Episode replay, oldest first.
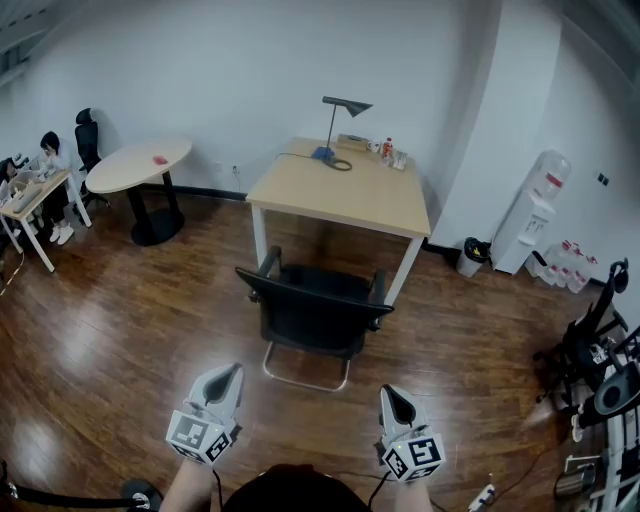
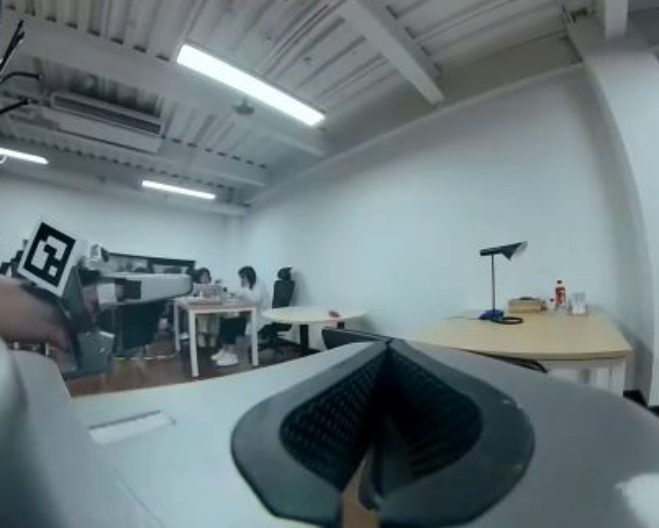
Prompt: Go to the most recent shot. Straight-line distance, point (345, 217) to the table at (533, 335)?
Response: 2.51 m

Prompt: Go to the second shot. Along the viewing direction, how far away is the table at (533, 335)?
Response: 0.93 m

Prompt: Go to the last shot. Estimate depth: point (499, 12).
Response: 1.02 m

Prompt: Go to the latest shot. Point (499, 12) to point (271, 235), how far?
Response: 4.52 m

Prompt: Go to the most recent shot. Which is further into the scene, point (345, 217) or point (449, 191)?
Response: Point (345, 217)

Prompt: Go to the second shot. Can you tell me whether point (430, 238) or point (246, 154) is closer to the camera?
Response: Point (430, 238)

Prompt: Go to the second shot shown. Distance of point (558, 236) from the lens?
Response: 1.33 m

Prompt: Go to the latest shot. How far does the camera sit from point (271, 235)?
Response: 4.62 m

